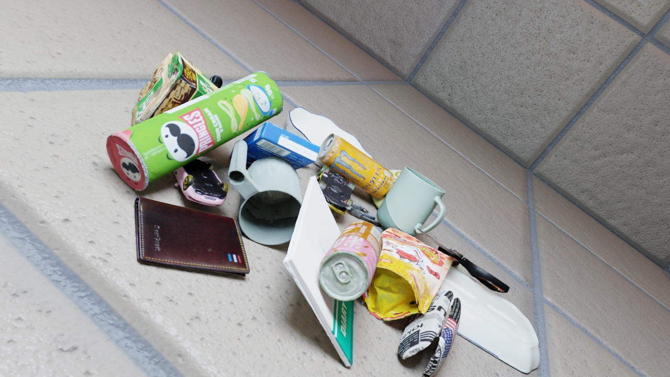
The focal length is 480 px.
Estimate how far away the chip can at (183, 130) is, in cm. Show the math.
Opposite edges: (114, 169), (277, 86)
Real size across the view: about 23.5 cm
Apparent size = sqrt((277 - 114)^2 + (169 - 86)^2) = 183 px
Depth = focal length * real size / apparent size = 480 * 23.5 / 183 = 61.6 cm
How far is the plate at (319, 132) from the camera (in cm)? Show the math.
Opposite edges: (286, 122), (370, 155)
Real size across the view: about 19.0 cm
Apparent size = sqrt((370 - 286)^2 + (155 - 122)^2) = 90 px
Depth = focal length * real size / apparent size = 480 * 19.0 / 90 = 101.3 cm
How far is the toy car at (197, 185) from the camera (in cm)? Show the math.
Opposite edges: (186, 164), (219, 206)
Real size across the view: about 6.9 cm
Apparent size = sqrt((219 - 186)^2 + (206 - 164)^2) = 53 px
Depth = focal length * real size / apparent size = 480 * 6.9 / 53 = 62.5 cm
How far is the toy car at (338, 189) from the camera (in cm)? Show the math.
Opposite edges: (317, 177), (352, 203)
Real size across the view: about 7.5 cm
Apparent size = sqrt((352 - 317)^2 + (203 - 177)^2) = 44 px
Depth = focal length * real size / apparent size = 480 * 7.5 / 44 = 81.8 cm
